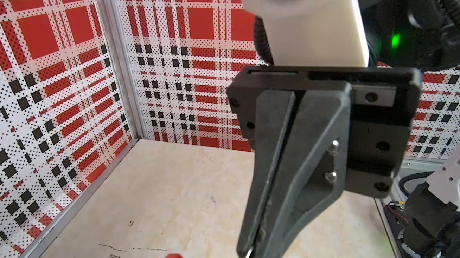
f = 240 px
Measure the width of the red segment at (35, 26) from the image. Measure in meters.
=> approx. 0.055 m
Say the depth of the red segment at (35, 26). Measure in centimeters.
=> approx. 47.4 cm
